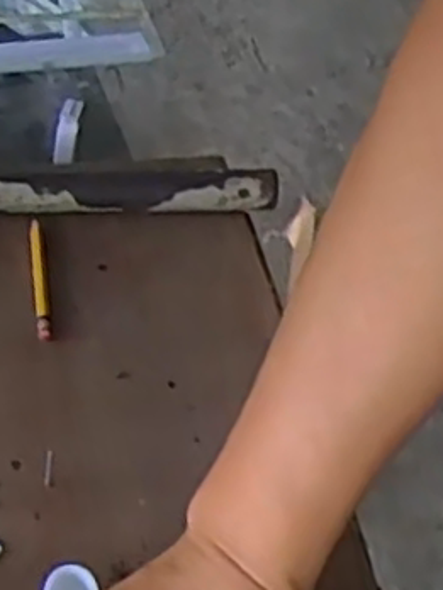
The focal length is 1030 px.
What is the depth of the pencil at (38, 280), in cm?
64.2
